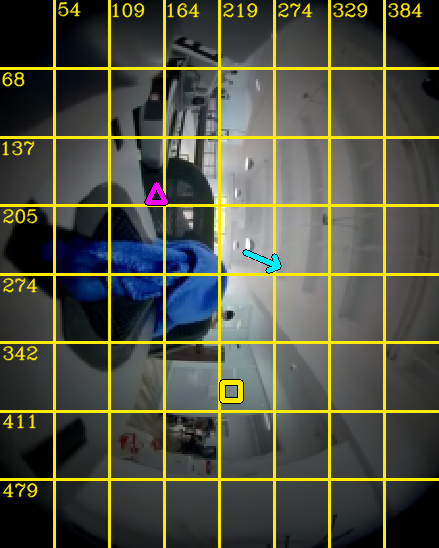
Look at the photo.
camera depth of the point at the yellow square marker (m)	2.44
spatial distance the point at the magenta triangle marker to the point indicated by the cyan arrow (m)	4.78
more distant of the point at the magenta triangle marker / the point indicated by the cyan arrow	point indicated by the cyan arrow
